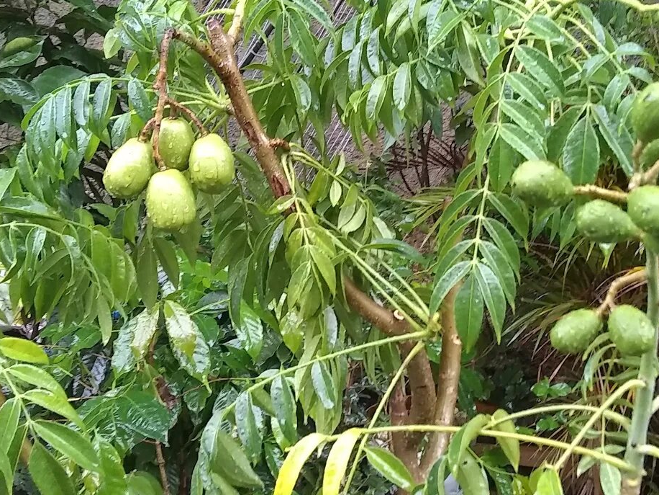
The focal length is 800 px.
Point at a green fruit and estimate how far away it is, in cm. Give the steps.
Pixel: (542, 184)
Edge pixels: (513, 175), (573, 194)
Span in pixels = sqrt((573 - 513)^2 + (194 - 175)^2) = 63 px
True span ≈ 6.3 cm
Depth = focal length * true span / span in pixels = 800 * 6.3 / 63 = 80.0 cm
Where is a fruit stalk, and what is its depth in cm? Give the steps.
Pixel: (648, 385)
Edge pixels: (632, 494), (657, 256)
Span in pixels = sqrt((657 - 632)^2 + (494 - 256)^2) = 239 px
True span ≈ 25.5 cm
Depth = focal length * true span / span in pixels = 800 * 25.5 / 239 = 85.4 cm
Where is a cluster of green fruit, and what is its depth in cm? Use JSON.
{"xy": [639, 212], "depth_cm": 70.6}
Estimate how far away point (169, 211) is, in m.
1.16
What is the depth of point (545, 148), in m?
1.23
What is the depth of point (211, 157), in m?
1.20
